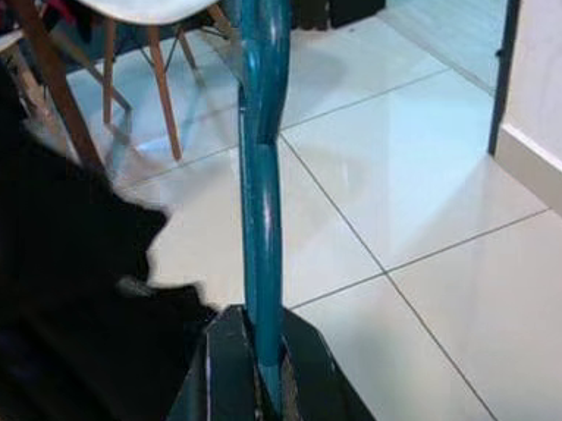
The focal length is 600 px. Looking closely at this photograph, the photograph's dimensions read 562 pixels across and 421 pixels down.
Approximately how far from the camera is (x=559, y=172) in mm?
1164

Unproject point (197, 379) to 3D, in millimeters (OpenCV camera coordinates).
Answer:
(-12, 23, 80)

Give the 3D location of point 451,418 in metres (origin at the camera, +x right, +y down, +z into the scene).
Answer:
(0.263, 0.326, 0.952)

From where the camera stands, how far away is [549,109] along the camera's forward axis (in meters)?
1.121

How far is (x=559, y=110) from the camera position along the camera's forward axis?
109.9 centimetres

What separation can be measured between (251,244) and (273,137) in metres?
0.016

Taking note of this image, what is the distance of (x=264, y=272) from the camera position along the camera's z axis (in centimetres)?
8.8

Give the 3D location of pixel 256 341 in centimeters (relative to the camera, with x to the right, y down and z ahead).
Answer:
(-0.4, 1.9, 8.7)

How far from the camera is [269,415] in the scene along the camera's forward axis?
0.081 m

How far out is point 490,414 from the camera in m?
0.950

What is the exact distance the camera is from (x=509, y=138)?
1276 mm

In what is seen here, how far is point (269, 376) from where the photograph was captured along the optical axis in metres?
0.085

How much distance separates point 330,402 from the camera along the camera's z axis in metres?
0.077

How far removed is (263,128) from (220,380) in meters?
0.036
